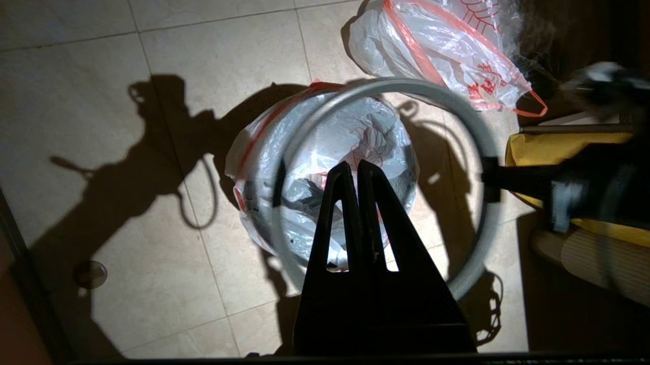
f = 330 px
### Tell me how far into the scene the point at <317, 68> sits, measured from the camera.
In this image, the depth of the point at <317, 68> is roughly 70.9 cm.

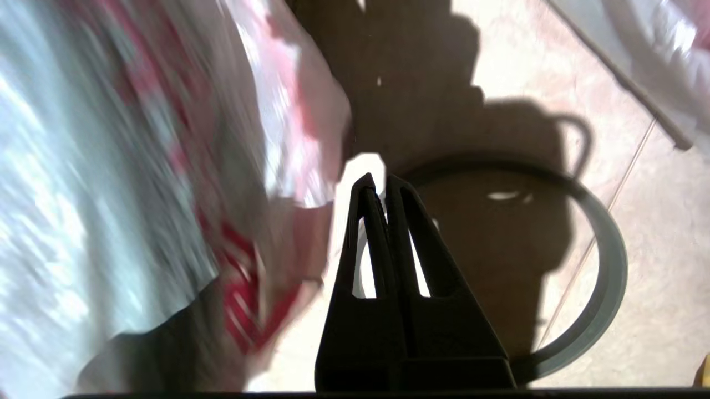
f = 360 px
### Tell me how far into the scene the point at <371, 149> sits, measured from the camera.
In this image, the depth of the point at <371, 149> is roughly 31.8 cm.

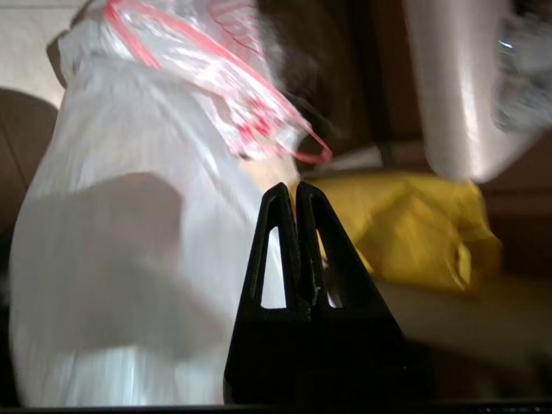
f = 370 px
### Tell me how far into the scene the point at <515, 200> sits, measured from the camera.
In this image, the depth of the point at <515, 200> is roughly 77.4 cm.

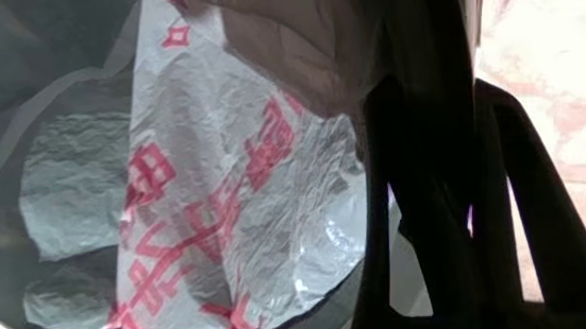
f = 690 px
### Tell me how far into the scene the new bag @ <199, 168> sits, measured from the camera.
In this image, the depth of the new bag @ <199, 168> is roughly 19.1 cm.

